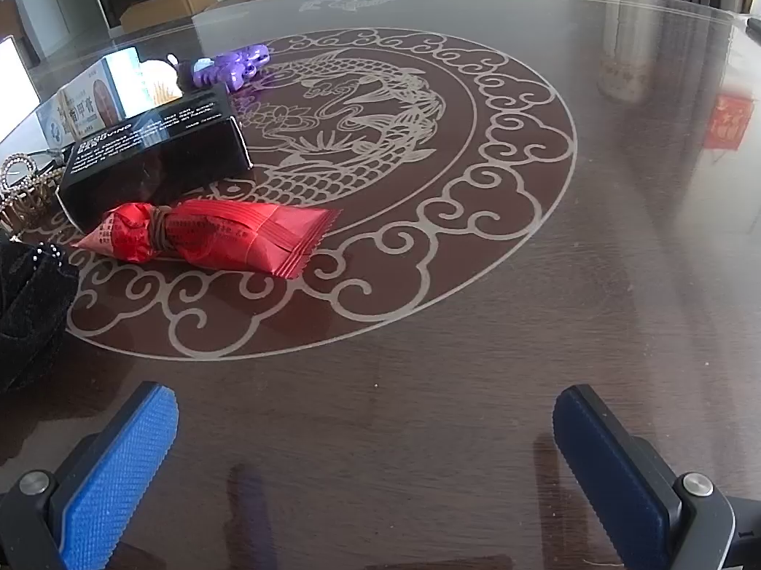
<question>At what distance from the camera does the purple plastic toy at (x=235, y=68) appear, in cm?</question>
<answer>33.8 centimeters.</answer>
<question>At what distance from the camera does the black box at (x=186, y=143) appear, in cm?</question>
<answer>23.9 centimeters.</answer>
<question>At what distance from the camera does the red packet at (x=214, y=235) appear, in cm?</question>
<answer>18.6 centimeters.</answer>
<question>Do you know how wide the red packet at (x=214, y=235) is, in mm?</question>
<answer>30 millimeters.</answer>
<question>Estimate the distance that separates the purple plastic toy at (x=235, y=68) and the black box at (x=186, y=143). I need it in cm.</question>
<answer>13.4 centimeters.</answer>
